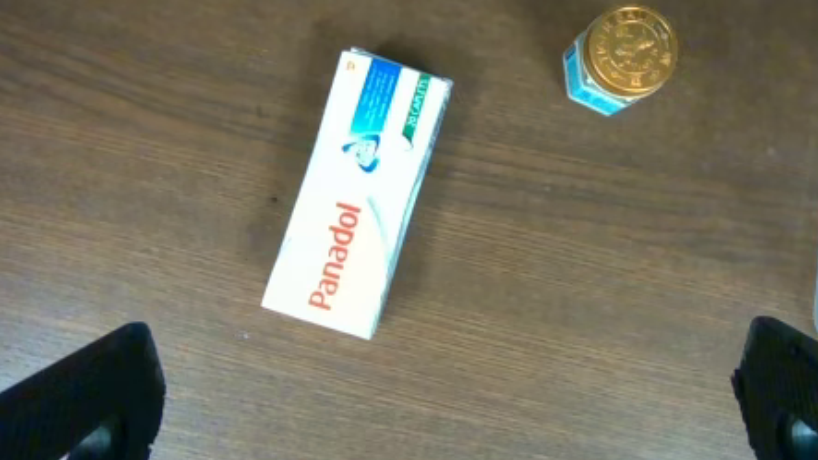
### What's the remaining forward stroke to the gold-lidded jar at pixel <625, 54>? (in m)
About 0.175 metres.

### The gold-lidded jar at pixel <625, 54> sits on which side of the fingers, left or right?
Right.

